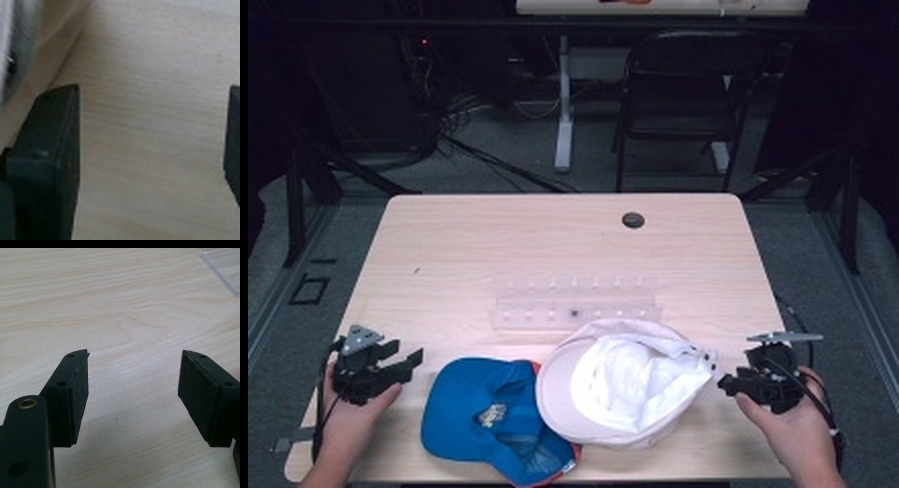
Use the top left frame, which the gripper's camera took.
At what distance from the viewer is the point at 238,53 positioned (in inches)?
6.58

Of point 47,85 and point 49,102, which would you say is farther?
point 47,85

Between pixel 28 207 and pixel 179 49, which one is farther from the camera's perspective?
pixel 179 49

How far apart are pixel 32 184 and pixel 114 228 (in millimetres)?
93

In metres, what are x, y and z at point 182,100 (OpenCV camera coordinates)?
(0.023, -0.007, 0.167)

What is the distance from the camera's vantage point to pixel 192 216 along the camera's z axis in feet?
0.519

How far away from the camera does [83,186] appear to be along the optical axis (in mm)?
165

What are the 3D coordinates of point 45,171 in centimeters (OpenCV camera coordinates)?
(-1.2, 0.8, 7.2)

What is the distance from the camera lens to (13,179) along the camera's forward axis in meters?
0.073

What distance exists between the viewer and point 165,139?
0.165 meters

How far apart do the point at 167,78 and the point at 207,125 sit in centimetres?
2.2

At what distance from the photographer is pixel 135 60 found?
172 mm

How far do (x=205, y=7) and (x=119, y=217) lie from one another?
8.4cm

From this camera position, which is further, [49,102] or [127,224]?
[127,224]

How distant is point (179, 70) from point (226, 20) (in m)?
0.026

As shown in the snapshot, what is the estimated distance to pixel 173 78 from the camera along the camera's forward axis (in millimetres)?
169

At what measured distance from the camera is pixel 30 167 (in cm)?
7.2

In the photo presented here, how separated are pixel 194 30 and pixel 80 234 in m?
0.085

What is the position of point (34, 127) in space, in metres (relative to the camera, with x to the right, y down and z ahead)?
(-0.015, 0.001, 0.083)

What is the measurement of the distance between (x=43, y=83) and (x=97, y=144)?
0.099ft

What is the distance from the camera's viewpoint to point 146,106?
168 millimetres
